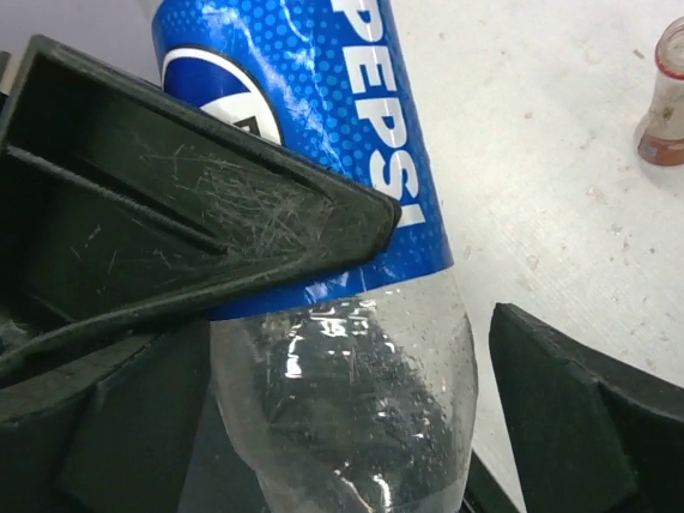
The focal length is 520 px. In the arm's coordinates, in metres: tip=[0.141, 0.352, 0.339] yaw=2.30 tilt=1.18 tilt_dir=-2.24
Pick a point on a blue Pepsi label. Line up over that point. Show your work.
Blue Pepsi label: at (279, 52)
Spot straight below the gripper: (352, 306)
Error right in the image ~ 0.007 m (measured in the arm's xy plane; from this camera angle, the point appears left of the landing spot)
Error up in the image ~ 0.046 m
Image right, in the arm's axes = (cos(yaw), sin(yaw)) = (cos(2.30), sin(2.30)) = (-0.666, 0.746)
Image up, in the arm's axes = (-sin(yaw), cos(yaw)) = (-0.746, -0.666)
Move = error right * image right + error up * image up = 0.007 * (-0.666, 0.746) + 0.046 * (-0.746, -0.666) = (-0.039, -0.025) m
New position = tip + move = (0.141, 0.352) + (-0.039, -0.025) = (0.102, 0.327) m
Distance to move = sqrt((-0.039)**2 + (-0.025)**2) = 0.046 m
Lined up to begin with (within 0.02 m)? 0.046 >= 0.02, so no
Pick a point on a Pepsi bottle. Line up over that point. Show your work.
Pepsi bottle: at (343, 357)
Spot straight below the gripper: (352, 306)
Error right in the image ~ 0.013 m
Error up in the image ~ -0.017 m
Image right, in the arm's axes = (cos(yaw), sin(yaw)) = (cos(2.30), sin(2.30)) = (-0.666, 0.746)
Image up, in the arm's axes = (-sin(yaw), cos(yaw)) = (-0.746, -0.666)
Move = error right * image right + error up * image up = 0.013 * (-0.666, 0.746) + (-0.017) * (-0.746, -0.666) = (0.004, 0.021) m
New position = tip + move = (0.141, 0.352) + (0.004, 0.021) = (0.145, 0.373) m
Distance to move = sqrt(0.004**2 + 0.021**2) = 0.021 m
Lined up to begin with (within 0.02 m)? 0.021 >= 0.02, so no
